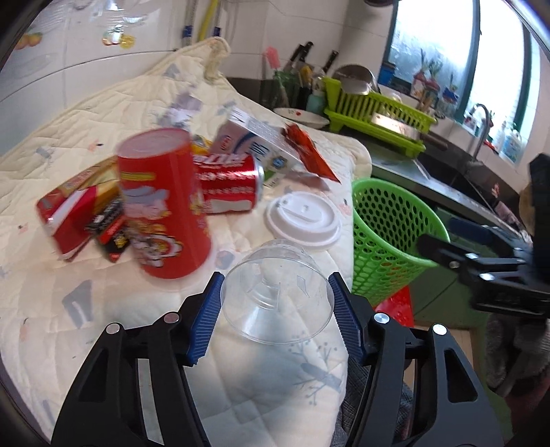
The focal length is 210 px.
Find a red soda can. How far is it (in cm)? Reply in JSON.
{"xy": [227, 185], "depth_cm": 20.6}
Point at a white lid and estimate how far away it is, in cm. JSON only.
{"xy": [302, 220], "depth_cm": 23.4}
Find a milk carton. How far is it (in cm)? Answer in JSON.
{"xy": [254, 141], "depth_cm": 24.2}
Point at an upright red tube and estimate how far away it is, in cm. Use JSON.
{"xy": [161, 203], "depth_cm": 11.9}
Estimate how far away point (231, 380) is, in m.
0.115
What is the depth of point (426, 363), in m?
0.050
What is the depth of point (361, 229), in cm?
33.7
